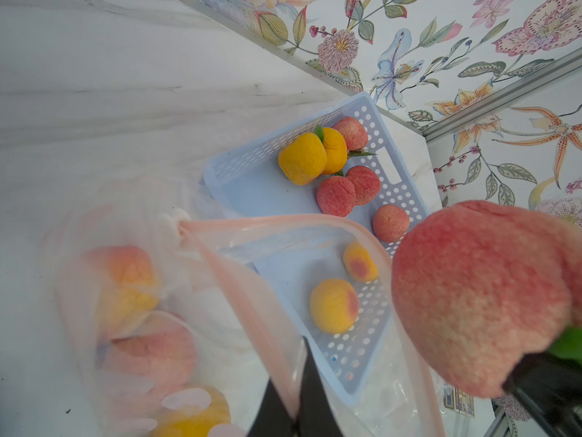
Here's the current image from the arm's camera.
Estimate the camera's range to the point at [18, 91]. A rough figure will do.

Roughly 204 mm from the viewpoint.

is the point at [42, 162] closer than 500 mm to the camera

yep

the depth at the point at [299, 278]? A rough figure will do.

I'd estimate 324 mm.

Which one's further back, the point at [389, 172] or the point at [392, 130]?

It would be the point at [392, 130].

What's the depth to the point at [326, 260]? A rough figure will do.

Depth: 357 mm.

What's the range from the camera to the point at [291, 199]? A rough figure will do.

It's 348 mm away.

